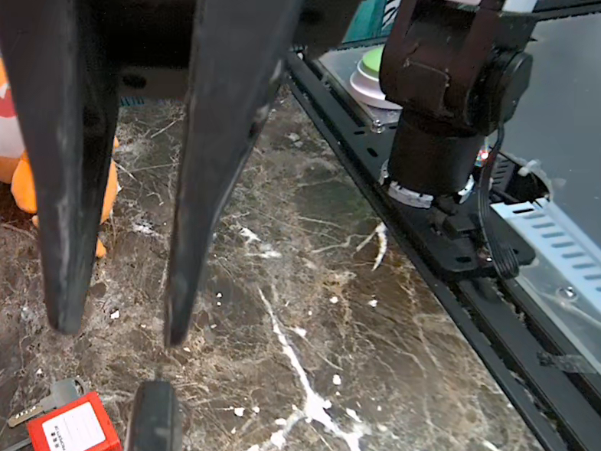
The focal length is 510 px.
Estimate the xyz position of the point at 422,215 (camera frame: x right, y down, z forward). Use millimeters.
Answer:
(90, -5, 465)

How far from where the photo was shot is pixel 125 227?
0.432 metres

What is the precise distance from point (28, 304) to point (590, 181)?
477 mm

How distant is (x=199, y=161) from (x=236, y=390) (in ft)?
0.800

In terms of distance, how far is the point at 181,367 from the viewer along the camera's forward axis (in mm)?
331

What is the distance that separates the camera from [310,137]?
567mm

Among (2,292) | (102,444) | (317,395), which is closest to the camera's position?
(102,444)

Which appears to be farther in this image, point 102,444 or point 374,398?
point 374,398

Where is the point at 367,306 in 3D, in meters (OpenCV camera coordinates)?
(0.043, 0.055, 0.394)

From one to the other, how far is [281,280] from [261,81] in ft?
0.994

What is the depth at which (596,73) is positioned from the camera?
0.701 m

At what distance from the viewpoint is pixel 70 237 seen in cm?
10.3

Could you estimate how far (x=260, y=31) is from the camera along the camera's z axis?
10.7cm

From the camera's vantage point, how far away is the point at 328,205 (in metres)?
0.482

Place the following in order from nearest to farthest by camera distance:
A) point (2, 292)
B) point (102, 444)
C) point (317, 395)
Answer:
point (102, 444)
point (317, 395)
point (2, 292)

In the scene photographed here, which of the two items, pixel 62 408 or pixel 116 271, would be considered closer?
pixel 62 408

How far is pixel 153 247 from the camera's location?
416 mm

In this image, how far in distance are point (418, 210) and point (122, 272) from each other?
0.803 ft

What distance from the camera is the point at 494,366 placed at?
14.54 inches

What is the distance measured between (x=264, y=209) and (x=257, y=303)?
4.29 inches

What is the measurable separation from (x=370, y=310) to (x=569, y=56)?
478 millimetres

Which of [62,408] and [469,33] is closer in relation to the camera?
[62,408]

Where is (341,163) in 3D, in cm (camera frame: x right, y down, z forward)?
(3.2, -5.3, 53.4)
